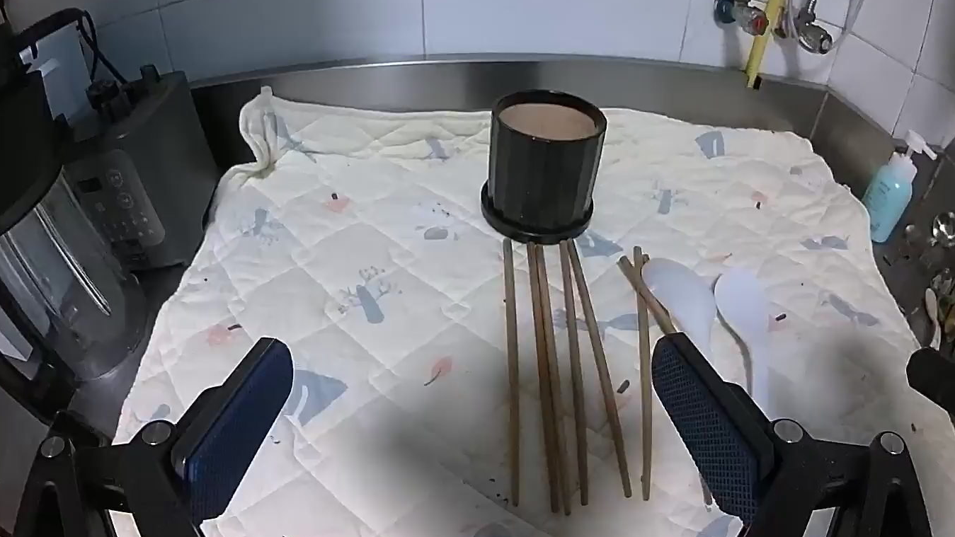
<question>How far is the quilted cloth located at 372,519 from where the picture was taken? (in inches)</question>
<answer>Roughly 8.4 inches</answer>
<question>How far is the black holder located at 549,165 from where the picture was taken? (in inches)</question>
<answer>Roughly 13.9 inches</answer>
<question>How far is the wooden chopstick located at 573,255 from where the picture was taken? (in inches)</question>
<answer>Roughly 15.3 inches</answer>
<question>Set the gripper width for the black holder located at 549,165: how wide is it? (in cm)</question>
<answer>Roughly 9.5 centimetres</answer>
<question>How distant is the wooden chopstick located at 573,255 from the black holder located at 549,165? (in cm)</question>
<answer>Roughly 9.0 centimetres</answer>
